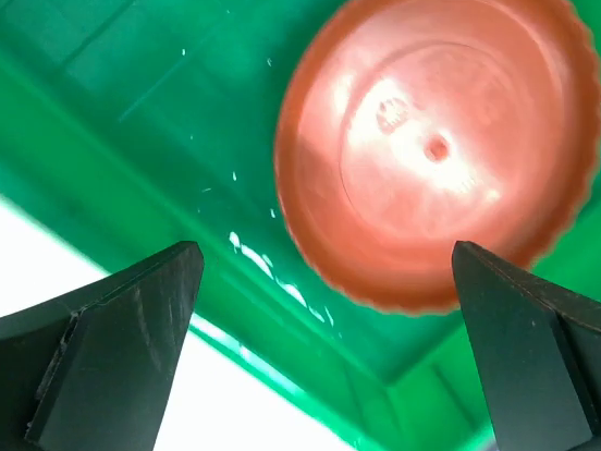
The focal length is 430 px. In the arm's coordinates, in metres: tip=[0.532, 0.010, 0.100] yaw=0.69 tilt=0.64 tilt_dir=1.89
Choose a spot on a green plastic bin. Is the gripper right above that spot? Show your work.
Green plastic bin: pixel (146, 52)
Spot straight below the gripper: (297, 203)
Gap right in the image ≈ -0.060 m
Gap up in the image ≈ 0.069 m
Image right, in the arm's axes = (cos(yaw), sin(yaw)) = (cos(0.69), sin(0.69)) = (0.771, 0.637)
Image up, in the arm's axes = (-sin(yaw), cos(yaw)) = (-0.637, 0.771)
Move = gap right × image right + gap up × image up = -0.060 × (0.771, 0.637) + 0.069 × (-0.637, 0.771) = (-0.090, 0.015) m
Target = tip + move = (0.532, 0.010) + (-0.090, 0.015) = (0.442, 0.025) m
Length of the move = √((-0.090)² + 0.015²) = 0.091 m
Lined up (within 0.02 m)? 0.091 ≥ 0.02, so no
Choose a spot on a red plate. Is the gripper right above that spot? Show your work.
Red plate: pixel (441, 123)
Spot straight below the gripper: (297, 203)
Gap right in the image ≈ 0.078 m
Gap up in the image ≈ 0.034 m
Image right, in the arm's axes = (cos(yaw), sin(yaw)) = (cos(0.69), sin(0.69)) = (0.771, 0.637)
Image up, in the arm's axes = (-sin(yaw), cos(yaw)) = (-0.637, 0.771)
Move = gap right × image right + gap up × image up = 0.078 × (0.771, 0.637) + 0.034 × (-0.637, 0.771) = (0.038, 0.076) m
Target = tip + move = (0.532, 0.010) + (0.038, 0.076) = (0.570, 0.086) m
Length of the move = √(0.038² + 0.076²) = 0.085 m
Lined up (within 0.02 m)? 0.085 ≥ 0.02, so no
